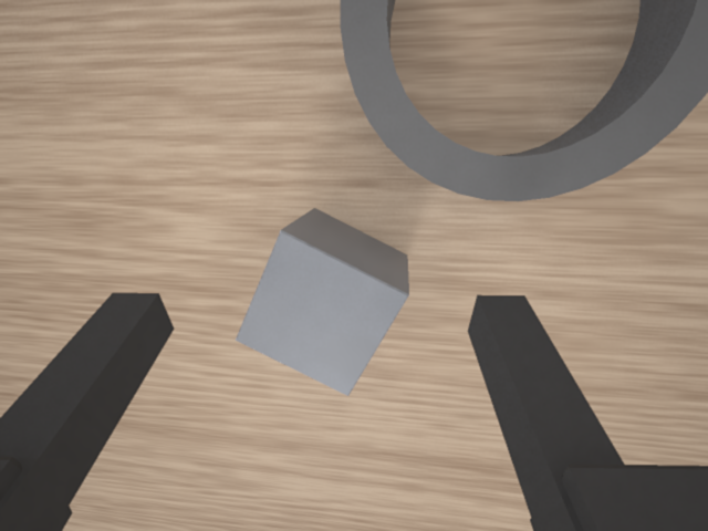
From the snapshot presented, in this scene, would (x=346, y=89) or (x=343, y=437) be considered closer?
(x=346, y=89)

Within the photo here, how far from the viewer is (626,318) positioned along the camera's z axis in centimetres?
13.6

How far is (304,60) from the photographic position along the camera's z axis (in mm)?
122

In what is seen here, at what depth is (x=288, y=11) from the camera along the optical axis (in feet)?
0.388

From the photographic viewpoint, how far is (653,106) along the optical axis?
93 millimetres

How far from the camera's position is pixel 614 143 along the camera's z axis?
0.318 feet

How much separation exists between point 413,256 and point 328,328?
0.051 meters

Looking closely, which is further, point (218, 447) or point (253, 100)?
point (218, 447)

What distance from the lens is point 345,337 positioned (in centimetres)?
10.7

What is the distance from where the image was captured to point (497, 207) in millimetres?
129

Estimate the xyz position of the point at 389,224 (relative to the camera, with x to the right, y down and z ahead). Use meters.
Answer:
(0.014, -0.016, 0.137)

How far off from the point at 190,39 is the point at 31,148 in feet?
0.285

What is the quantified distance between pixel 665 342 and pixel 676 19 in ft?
0.367

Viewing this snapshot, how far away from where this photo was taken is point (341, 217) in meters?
0.138

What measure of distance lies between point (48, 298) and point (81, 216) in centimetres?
5.1

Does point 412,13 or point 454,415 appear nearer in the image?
point 412,13

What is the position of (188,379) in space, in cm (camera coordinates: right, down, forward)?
(-8.3, 5.8, 17.5)

